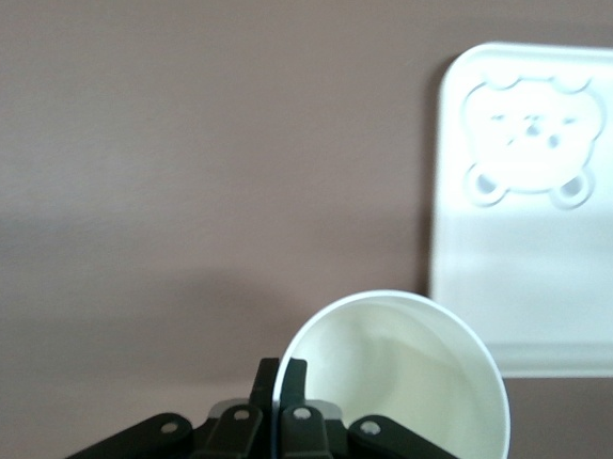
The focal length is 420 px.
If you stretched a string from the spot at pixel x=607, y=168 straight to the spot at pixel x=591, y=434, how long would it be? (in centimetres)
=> 19.2
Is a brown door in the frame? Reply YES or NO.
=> NO
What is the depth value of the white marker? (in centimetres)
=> not found
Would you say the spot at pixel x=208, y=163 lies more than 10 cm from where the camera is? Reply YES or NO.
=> YES
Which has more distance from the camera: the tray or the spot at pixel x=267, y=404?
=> tray
